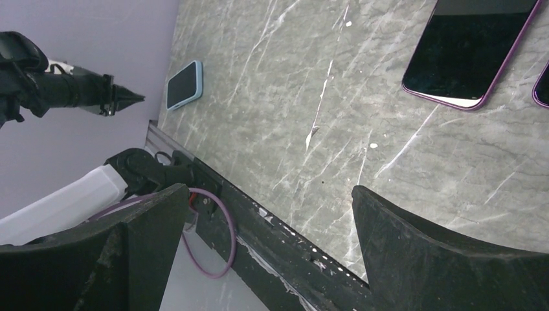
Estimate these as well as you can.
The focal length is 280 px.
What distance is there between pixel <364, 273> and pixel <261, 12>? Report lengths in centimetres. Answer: 38.8
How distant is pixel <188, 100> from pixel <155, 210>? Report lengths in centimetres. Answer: 50.5
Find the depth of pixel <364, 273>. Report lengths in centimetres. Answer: 28.5
